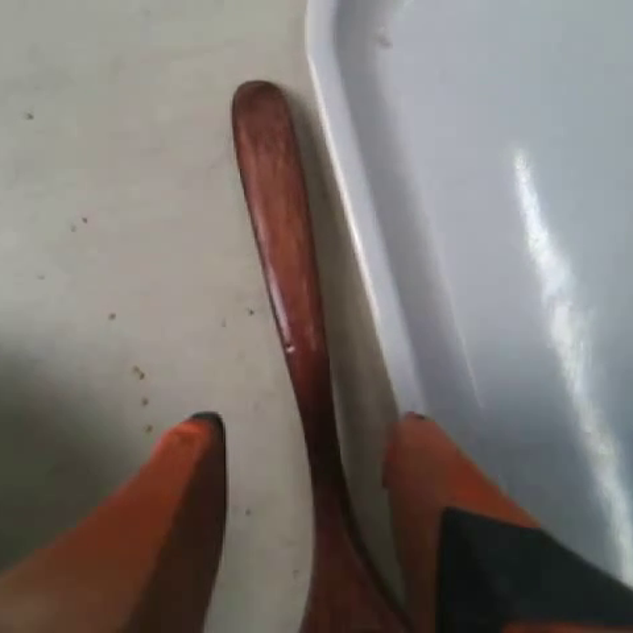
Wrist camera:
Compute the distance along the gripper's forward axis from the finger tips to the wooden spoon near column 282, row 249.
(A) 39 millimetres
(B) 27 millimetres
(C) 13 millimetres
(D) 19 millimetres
A
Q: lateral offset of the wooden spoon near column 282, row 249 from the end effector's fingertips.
left by 7 millimetres
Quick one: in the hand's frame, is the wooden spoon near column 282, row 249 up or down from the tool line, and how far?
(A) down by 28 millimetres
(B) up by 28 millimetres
B
